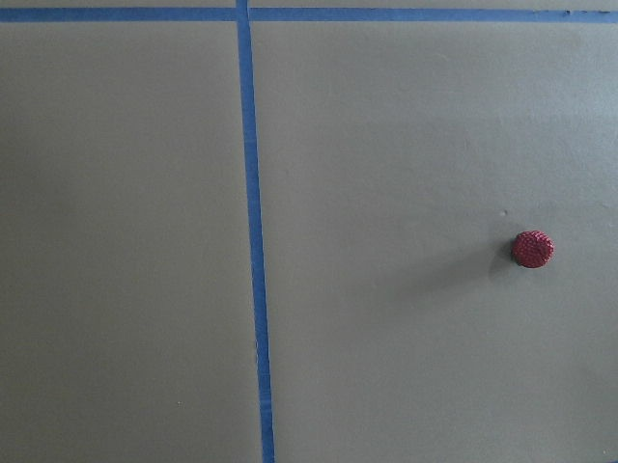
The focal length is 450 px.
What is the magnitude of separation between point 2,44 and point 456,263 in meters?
0.373

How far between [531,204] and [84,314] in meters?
0.362

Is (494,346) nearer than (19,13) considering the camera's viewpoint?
No

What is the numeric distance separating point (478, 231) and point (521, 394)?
0.480 feet

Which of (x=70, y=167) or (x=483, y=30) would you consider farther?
(x=483, y=30)

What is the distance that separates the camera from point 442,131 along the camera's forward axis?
357 millimetres

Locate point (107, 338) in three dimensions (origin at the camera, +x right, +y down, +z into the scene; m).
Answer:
(-0.150, 0.077, 0.334)

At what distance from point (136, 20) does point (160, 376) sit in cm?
26.2

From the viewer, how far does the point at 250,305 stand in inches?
13.64

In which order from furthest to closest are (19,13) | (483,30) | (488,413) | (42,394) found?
1. (488,413)
2. (483,30)
3. (42,394)
4. (19,13)

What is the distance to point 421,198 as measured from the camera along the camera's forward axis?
35.9cm

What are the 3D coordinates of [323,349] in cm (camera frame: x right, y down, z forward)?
(1.1, 9.2, 35.7)

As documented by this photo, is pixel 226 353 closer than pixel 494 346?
Yes

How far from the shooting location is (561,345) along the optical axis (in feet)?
1.260

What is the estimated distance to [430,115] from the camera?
0.354 m

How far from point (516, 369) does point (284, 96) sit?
0.295m

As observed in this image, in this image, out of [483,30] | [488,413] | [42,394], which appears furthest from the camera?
[488,413]

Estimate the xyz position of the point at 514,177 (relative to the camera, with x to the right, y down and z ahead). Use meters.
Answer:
(0.168, -0.047, 0.368)

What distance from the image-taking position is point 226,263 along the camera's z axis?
1.121 feet

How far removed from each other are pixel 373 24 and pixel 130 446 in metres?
0.372

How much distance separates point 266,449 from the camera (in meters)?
0.357

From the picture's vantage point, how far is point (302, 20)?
1.103 ft

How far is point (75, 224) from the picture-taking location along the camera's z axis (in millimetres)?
325
